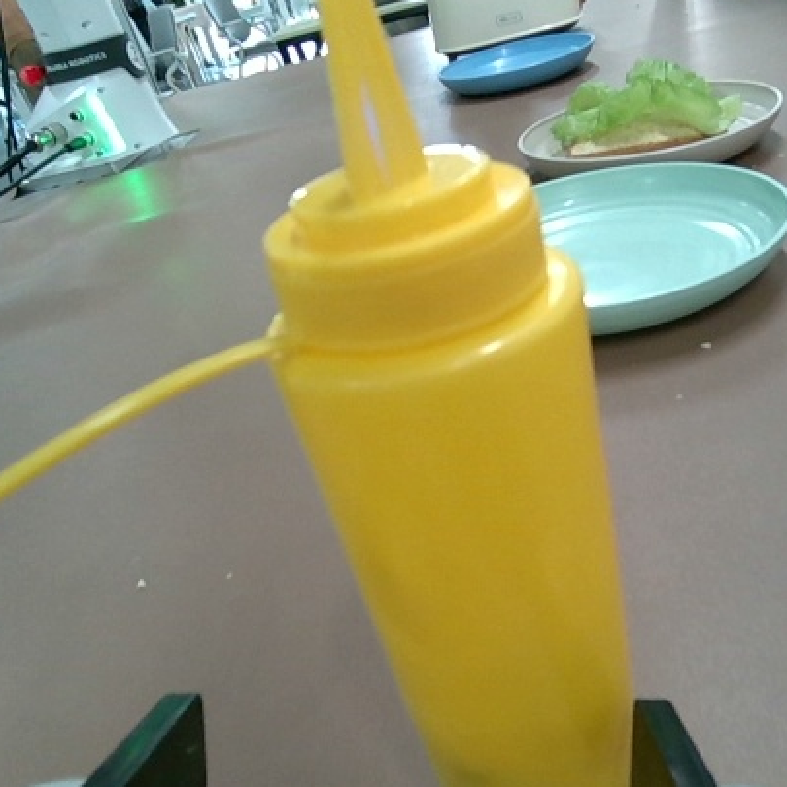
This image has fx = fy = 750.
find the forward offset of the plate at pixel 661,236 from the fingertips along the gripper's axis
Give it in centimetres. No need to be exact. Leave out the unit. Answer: 29
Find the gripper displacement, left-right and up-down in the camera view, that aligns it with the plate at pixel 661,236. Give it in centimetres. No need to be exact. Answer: 12 to the right, then 15 up
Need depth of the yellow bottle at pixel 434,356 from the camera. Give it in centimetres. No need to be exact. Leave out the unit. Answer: 9
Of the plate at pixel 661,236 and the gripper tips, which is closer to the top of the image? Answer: the plate at pixel 661,236
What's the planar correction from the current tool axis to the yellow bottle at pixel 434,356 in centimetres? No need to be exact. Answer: 1 to the right, then 8 up
